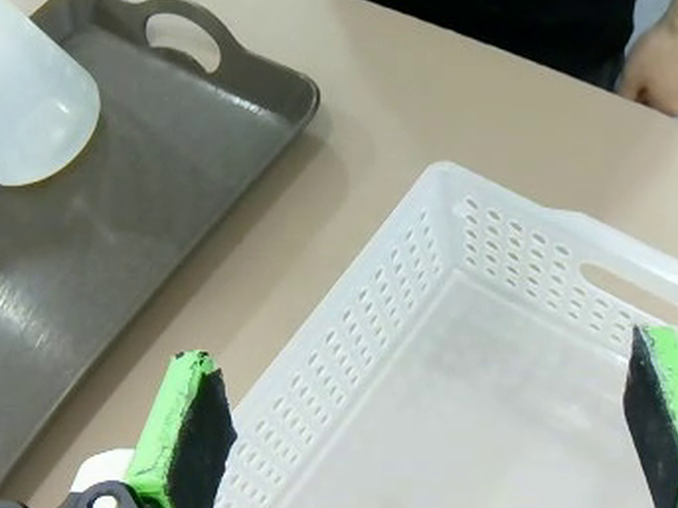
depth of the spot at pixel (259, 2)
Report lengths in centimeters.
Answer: It's about 52.6 centimeters away.
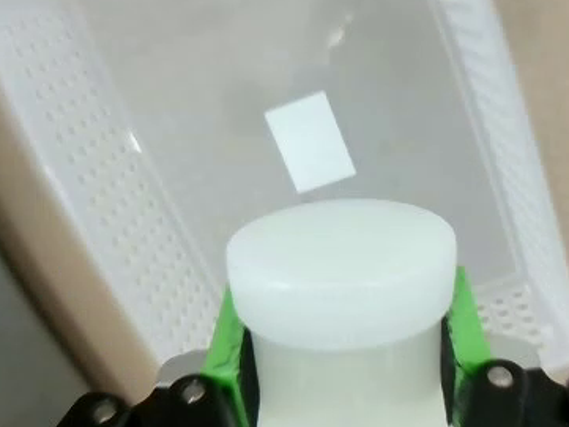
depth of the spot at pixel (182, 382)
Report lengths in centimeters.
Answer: It's about 11.3 centimeters away.
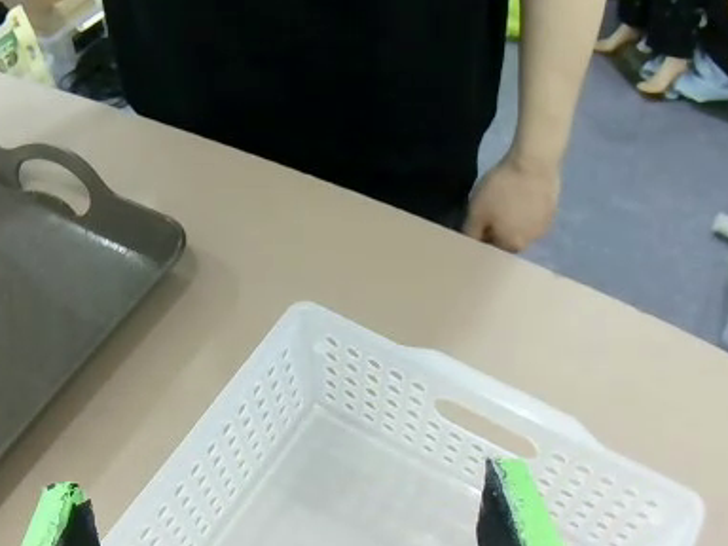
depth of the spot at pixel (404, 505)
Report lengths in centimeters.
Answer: It's about 34.2 centimeters away.
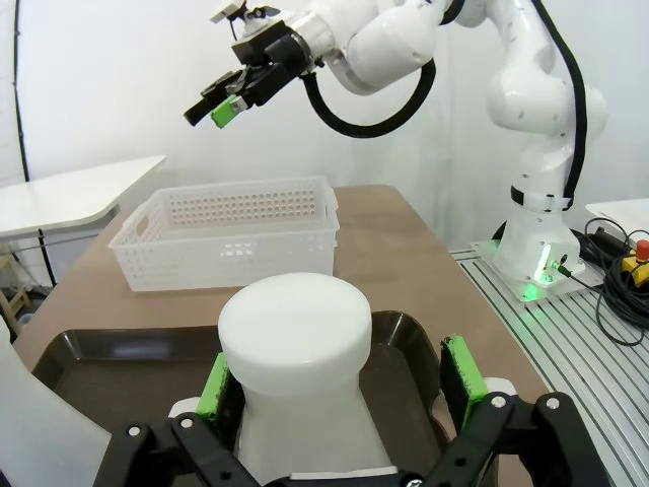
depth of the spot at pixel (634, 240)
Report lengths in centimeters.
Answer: It's about 67.9 centimeters away.
